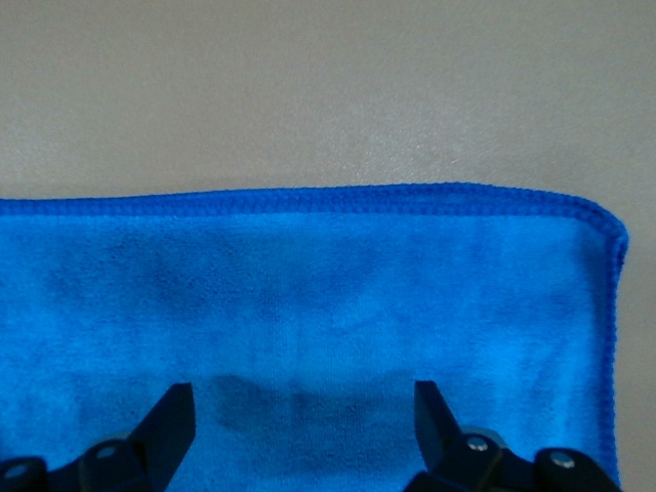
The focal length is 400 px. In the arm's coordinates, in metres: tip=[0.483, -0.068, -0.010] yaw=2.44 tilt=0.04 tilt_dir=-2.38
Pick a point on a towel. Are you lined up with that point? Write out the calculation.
Towel: at (303, 304)
Going straight down, the gripper lands at: (304, 392)
Error right in the picture ≈ 0.000 m
Error up in the picture ≈ 0.038 m
Picture right, in the arm's axes = (cos(yaw), sin(yaw)) = (cos(2.44), sin(2.44)) = (-0.764, 0.645)
Picture up, in the arm's axes = (-sin(yaw), cos(yaw)) = (-0.645, -0.764)
Move = error right * picture right + error up * picture up = 0.000 * (-0.764, 0.645) + 0.038 * (-0.645, -0.764) = (-0.025, -0.029) m
New position = tip + move = (0.483, -0.068) + (-0.025, -0.029) = (0.458, -0.097) m
Length of the move = sqrt((-0.025)^2 + (-0.029)^2) = 0.038 m
Lined up (within 0.02 m)? 0.038 >= 0.02, so no
